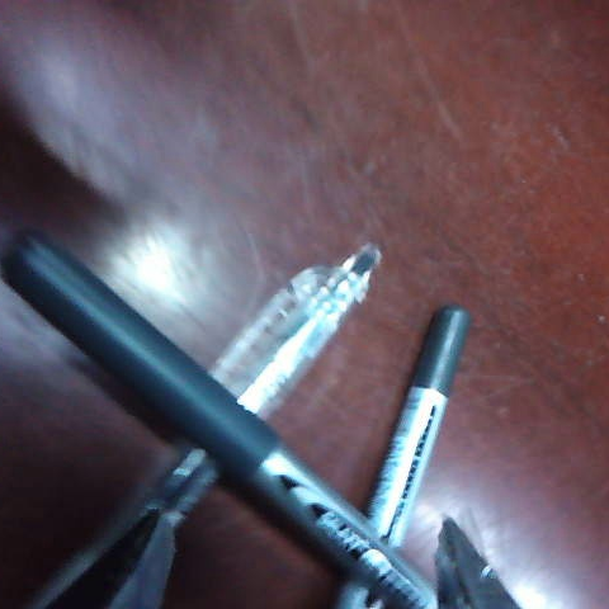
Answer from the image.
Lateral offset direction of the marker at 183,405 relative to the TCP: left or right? Left.
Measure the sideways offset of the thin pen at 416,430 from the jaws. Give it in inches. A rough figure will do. Right by 1 inch.
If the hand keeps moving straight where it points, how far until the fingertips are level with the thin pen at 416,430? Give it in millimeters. 38 millimeters.
